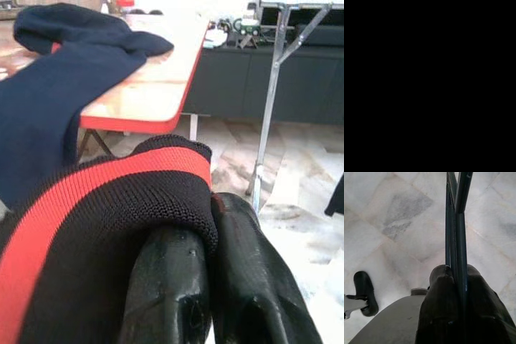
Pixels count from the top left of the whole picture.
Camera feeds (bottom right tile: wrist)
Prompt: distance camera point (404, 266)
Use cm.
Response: 61.9 cm

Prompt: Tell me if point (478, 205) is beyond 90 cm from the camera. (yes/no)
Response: no

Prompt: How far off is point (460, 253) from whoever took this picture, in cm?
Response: 7.2 cm

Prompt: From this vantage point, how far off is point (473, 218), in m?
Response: 0.589 m

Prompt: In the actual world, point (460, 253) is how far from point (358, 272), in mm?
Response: 640 mm

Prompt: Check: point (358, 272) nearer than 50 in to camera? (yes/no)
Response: yes

